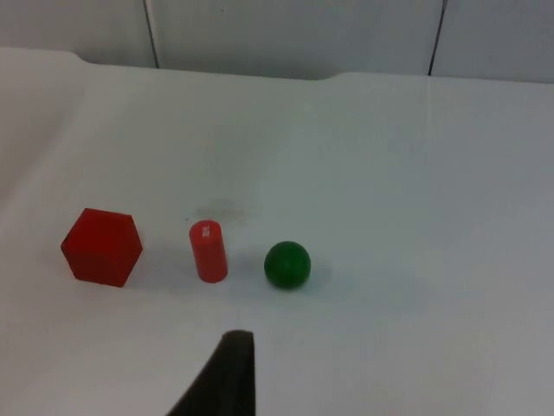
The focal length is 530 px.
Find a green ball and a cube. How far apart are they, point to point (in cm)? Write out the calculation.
Green ball: pixel (287, 264), depth ≈ 47.0 cm
Cube: pixel (101, 246), depth ≈ 47.2 cm
Difference across the image ≈ 16.6 cm
Depth difference = 47.2 − 47.0 = 0.2 cm
Straight-line distance = √(difference across the image² + depth difference²) = √(16.6² + 0.2²) = 16.6 cm
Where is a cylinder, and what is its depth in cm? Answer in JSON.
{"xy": [208, 251], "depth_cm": 46.9}
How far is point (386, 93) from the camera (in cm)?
70.8
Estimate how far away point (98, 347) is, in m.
0.455
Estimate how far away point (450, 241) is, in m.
0.529
